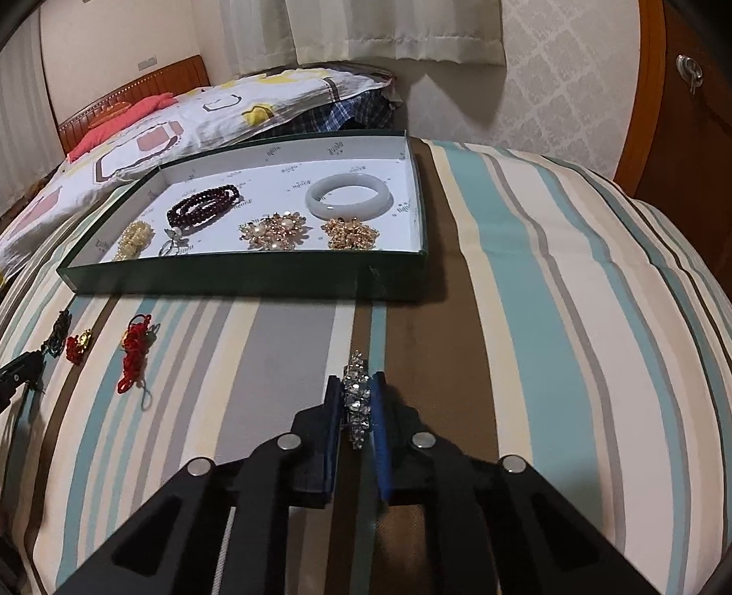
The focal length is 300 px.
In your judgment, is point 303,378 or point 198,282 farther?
point 198,282

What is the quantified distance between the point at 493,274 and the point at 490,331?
4.4 centimetres

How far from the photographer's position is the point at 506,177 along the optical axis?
0.262 metres

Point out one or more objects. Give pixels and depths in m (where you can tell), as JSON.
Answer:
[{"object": "pale jade bangle", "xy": [347, 195]}, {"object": "green box", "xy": [249, 276], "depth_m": 0.152}, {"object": "wooden cabinet door", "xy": [689, 127]}]

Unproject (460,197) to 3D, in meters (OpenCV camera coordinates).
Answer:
(0.081, -0.086, 0.232)

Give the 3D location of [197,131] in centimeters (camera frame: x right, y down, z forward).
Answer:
(-41.4, -42.2, 55.8)

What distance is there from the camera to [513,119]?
1.944 ft

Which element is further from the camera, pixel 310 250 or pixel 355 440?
pixel 310 250

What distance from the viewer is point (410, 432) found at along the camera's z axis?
7.5cm

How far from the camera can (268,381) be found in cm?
13.0

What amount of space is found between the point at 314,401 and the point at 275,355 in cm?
3.2

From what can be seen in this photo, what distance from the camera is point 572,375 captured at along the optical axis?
0.121 meters

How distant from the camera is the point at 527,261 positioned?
0.583 ft

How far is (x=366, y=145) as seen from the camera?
0.931 ft

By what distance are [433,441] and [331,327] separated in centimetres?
9.2

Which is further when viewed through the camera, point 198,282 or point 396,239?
point 396,239

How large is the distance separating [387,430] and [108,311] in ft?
0.759

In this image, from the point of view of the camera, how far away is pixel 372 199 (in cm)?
21.2
